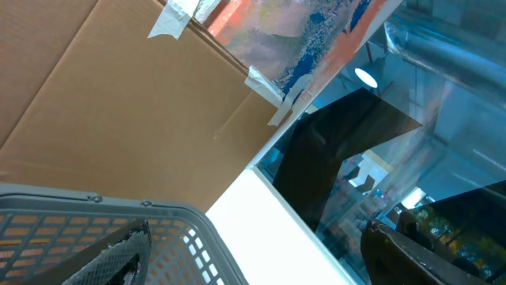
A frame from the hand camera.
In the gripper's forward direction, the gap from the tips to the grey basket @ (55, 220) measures 22.6 cm.
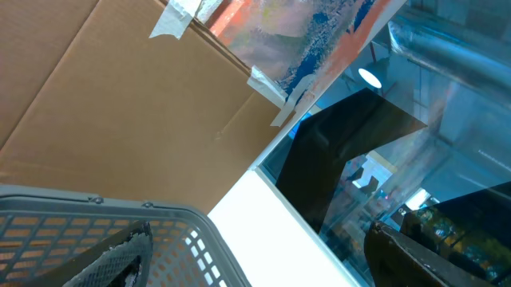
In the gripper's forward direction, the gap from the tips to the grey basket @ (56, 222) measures 22.6 cm.
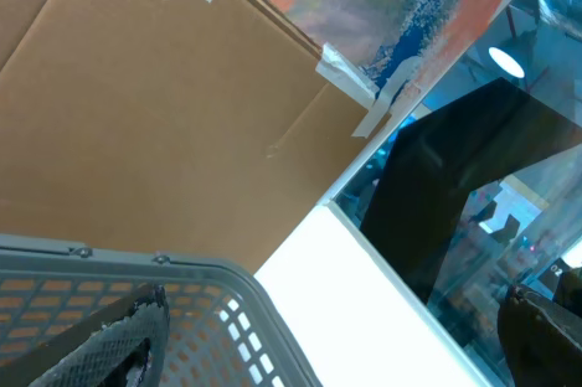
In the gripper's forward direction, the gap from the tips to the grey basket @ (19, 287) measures 22.6 cm.
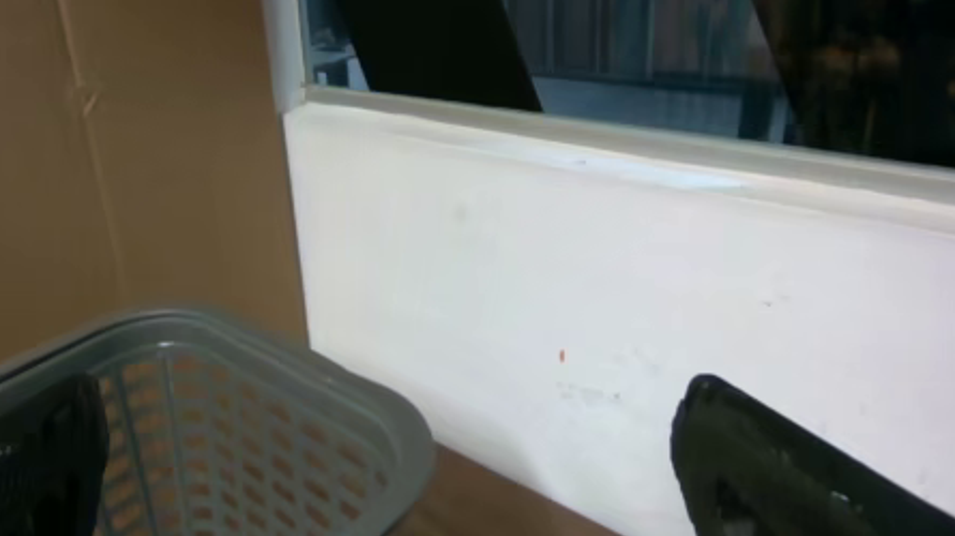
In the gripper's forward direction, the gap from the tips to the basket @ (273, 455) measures 27.6 cm.
